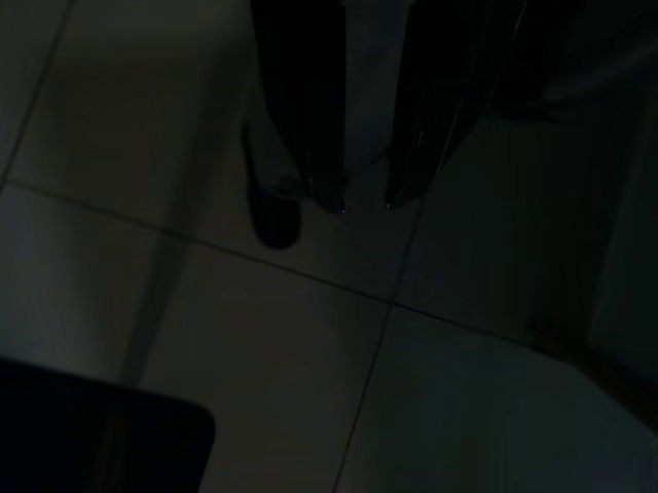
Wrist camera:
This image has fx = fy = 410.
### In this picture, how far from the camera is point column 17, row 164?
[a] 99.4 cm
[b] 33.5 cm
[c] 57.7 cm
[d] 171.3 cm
c

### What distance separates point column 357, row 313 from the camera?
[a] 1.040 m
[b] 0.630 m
b

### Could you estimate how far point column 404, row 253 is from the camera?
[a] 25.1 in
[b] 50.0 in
a

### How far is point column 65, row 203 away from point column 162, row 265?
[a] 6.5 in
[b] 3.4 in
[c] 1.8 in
a

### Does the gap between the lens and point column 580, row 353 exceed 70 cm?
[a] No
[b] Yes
a

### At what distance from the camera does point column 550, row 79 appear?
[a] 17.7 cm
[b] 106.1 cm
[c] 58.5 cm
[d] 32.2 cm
d

